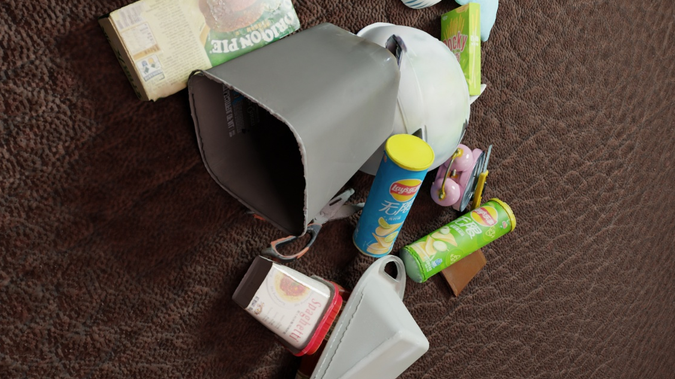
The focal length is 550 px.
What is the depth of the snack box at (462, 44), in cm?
95.5
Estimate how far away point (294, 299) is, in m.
0.753
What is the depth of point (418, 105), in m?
0.804
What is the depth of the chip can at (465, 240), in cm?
100.4
